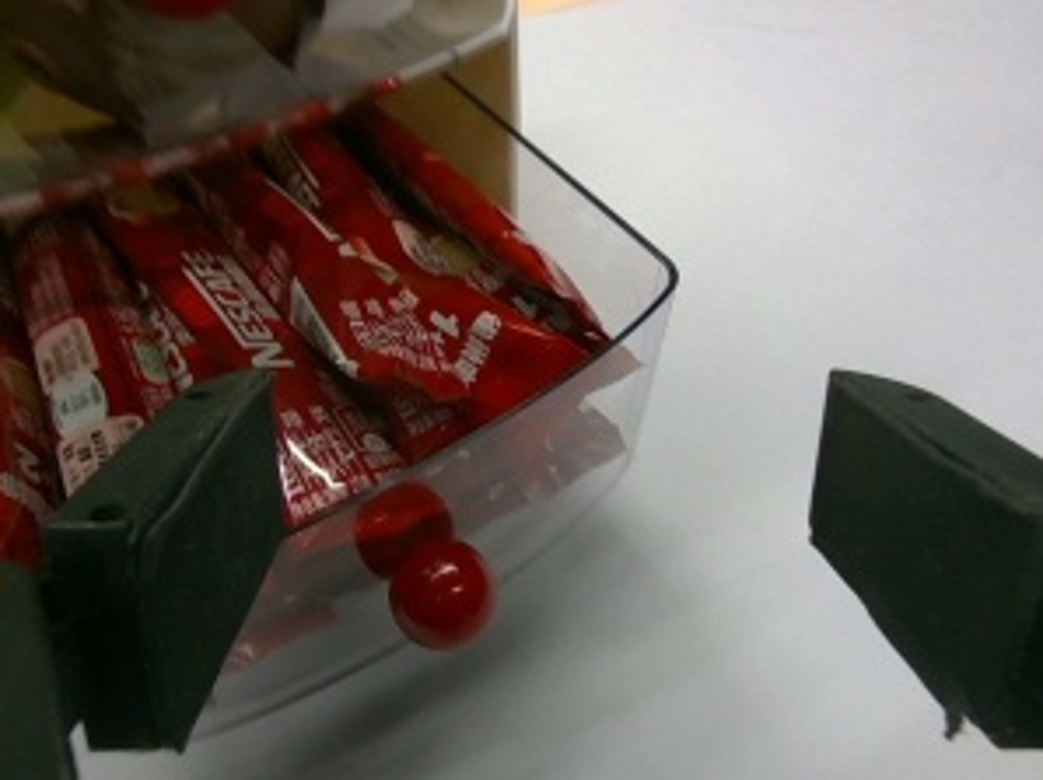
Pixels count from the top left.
Query: width of the small red ball near (442,592)?
Result: roughly 1.6 centimeters
Query: What's the depth to the small red ball near (442,592)?
Result: roughly 11.9 centimeters
